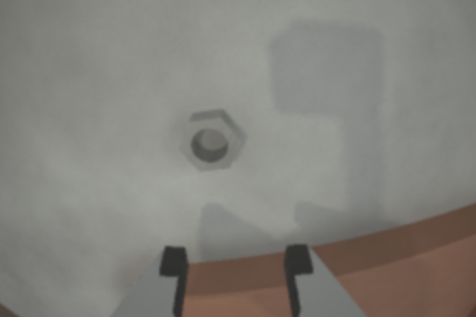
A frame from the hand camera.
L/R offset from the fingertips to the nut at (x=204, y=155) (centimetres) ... left: 1.1
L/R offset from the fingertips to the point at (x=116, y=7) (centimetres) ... left: 4.2
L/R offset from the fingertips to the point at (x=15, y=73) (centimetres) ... left: 9.6
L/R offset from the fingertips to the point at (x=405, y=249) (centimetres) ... right: 8.1
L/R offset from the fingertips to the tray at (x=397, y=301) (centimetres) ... right: 11.2
